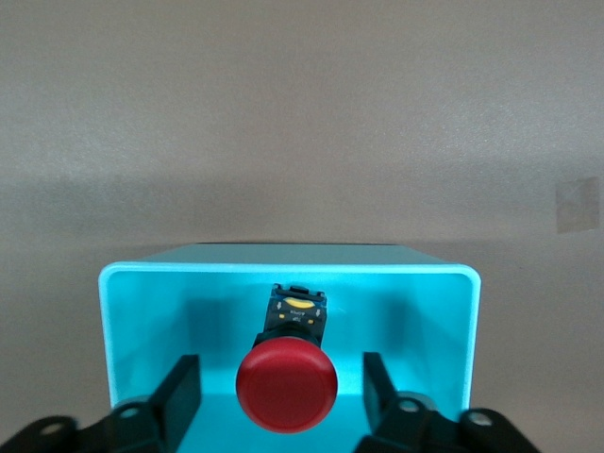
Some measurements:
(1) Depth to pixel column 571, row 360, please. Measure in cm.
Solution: 21.7
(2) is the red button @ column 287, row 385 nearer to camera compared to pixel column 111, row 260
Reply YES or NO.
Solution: YES.
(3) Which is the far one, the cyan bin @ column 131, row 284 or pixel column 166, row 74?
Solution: pixel column 166, row 74
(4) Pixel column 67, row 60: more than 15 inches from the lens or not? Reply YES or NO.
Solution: NO.
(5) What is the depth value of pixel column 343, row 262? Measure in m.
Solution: 0.138
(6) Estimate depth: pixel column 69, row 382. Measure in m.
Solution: 0.216
